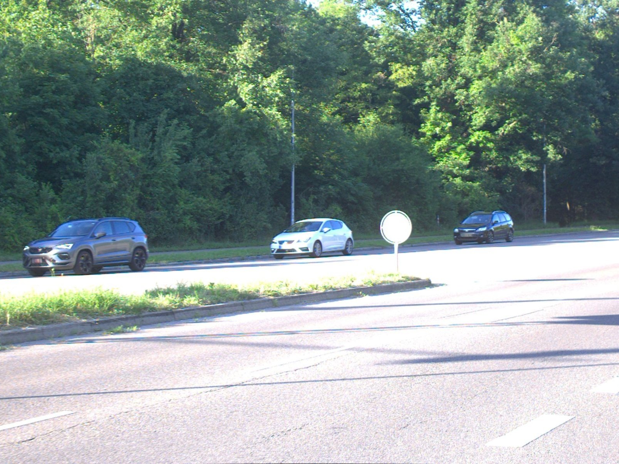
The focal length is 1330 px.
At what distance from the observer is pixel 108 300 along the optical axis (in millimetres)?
17262

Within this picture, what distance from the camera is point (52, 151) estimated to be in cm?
5328

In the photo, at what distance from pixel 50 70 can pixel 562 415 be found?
45766 mm

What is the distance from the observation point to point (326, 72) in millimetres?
65258

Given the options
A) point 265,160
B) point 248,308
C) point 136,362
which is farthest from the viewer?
point 265,160

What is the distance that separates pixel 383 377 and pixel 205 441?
3652 mm

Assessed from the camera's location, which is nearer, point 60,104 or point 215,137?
point 60,104

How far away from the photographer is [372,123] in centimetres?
7628

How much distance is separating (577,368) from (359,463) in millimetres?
5501

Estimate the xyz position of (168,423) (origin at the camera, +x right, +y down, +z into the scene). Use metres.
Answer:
(-1.02, 1.37, 9.57)

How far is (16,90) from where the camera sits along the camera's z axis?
49522 millimetres

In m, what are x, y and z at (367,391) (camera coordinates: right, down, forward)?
(0.49, 1.35, 11.28)

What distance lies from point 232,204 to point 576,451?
1975 inches

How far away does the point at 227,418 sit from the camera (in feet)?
32.8

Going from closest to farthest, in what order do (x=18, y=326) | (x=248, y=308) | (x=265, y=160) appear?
(x=18, y=326) → (x=248, y=308) → (x=265, y=160)

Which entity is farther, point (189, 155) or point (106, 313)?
point (189, 155)

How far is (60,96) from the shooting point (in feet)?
174

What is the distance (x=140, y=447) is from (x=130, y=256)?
29657 mm

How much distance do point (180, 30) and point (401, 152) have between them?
18424mm

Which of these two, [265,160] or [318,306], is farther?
[265,160]

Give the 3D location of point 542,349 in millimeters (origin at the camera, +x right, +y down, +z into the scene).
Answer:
(2598, 1306, 14793)

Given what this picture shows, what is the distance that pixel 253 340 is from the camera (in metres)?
15.5

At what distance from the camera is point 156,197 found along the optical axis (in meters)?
53.9
